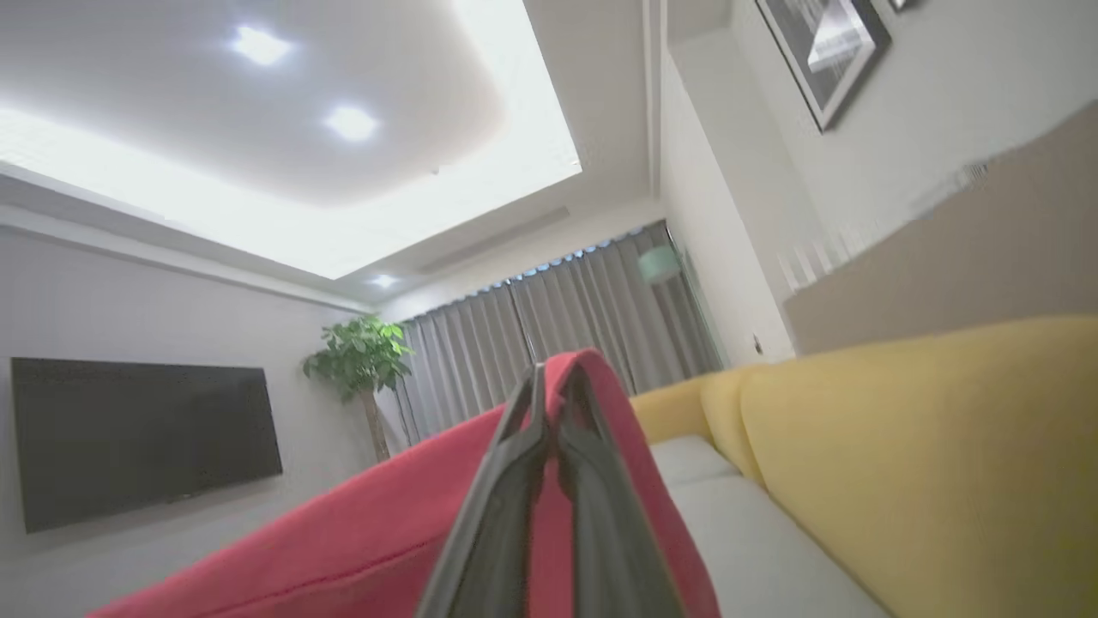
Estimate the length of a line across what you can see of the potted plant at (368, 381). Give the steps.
True span ≈ 66.8 cm
Edges: (345, 402), (408, 347)
Span in the image = √((408 - 345)² + (402 - 347)²) = 84 px
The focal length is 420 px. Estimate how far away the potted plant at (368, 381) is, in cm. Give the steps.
Distance from the camera = focal length · true span / span in the image = 420 · 66.8 / 84 = 334.0 cm
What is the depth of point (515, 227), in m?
3.65
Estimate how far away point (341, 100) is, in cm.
206.4
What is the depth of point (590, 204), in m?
3.62
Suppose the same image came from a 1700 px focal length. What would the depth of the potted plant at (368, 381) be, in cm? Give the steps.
Distance from the camera = focal length · true span / span in the image = 1700 · 66.8 / 84 = 1351.9 cm
